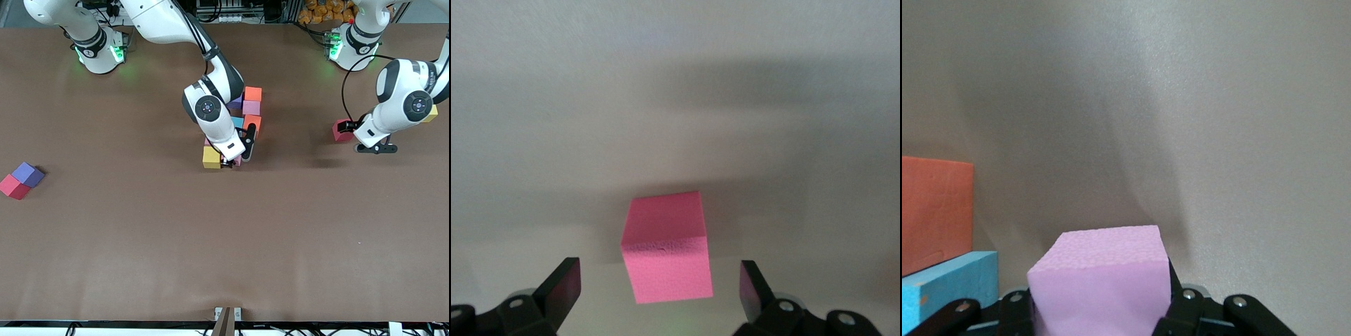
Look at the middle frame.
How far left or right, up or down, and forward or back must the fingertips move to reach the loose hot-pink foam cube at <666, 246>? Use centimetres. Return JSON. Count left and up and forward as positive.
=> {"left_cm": -0.3, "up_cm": 1.0, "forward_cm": 1.9}
